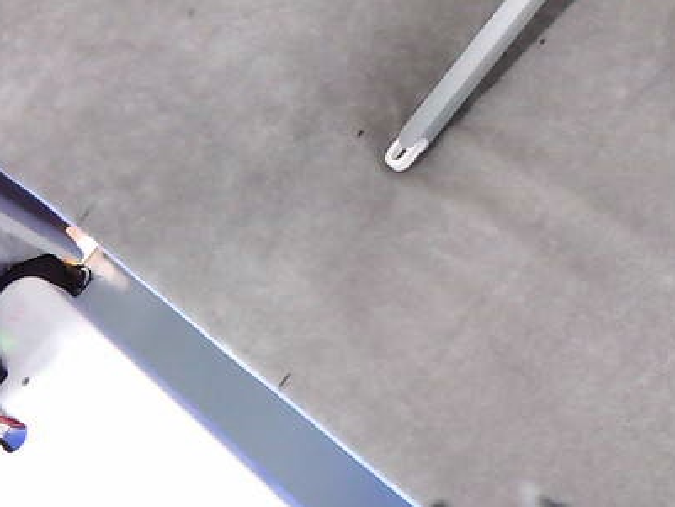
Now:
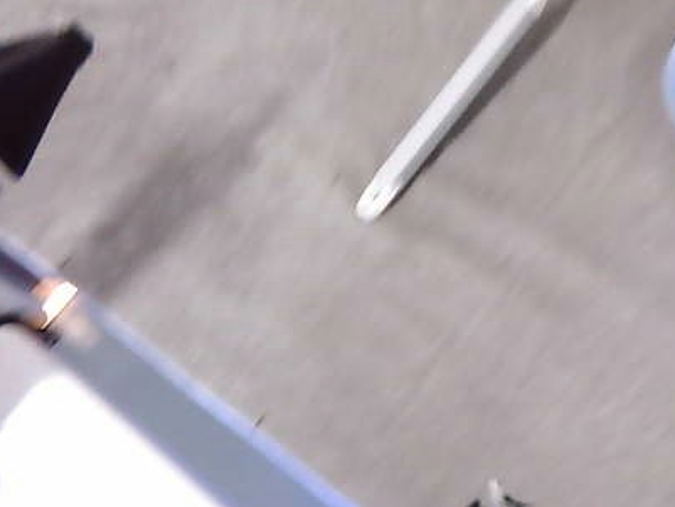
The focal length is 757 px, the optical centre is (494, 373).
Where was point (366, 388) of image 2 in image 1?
[392, 350]
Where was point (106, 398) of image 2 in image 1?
[126, 354]
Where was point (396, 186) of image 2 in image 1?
[423, 142]
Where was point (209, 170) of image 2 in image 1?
[232, 121]
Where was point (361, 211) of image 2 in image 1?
[386, 168]
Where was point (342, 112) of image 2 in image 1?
[371, 61]
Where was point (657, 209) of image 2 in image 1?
out of view
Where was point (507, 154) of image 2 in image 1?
[544, 108]
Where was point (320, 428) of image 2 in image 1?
[345, 391]
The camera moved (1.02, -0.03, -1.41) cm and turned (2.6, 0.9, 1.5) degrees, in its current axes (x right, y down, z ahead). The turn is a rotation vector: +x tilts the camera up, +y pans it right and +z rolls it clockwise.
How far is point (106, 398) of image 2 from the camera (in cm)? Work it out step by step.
Same point in image 1: (126, 354)
Lens distortion: small
Corrected for the turn = (126, 354) rotated by (-2.6, -0.9, -1.5) degrees = (111, 398)
Shift in x = 111 - 106 = 5 px, too small to triangulate
Depth ≈ 47.9 cm
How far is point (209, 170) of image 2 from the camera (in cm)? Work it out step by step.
Same point in image 1: (232, 121)
Lens distortion: small
Corrected for the turn = (232, 121) rotated by (-2.6, -0.9, -1.5) degrees = (216, 164)
Shift in x = 216 - 209 = 7 px, too small to triangulate
Depth ≈ 52.8 cm
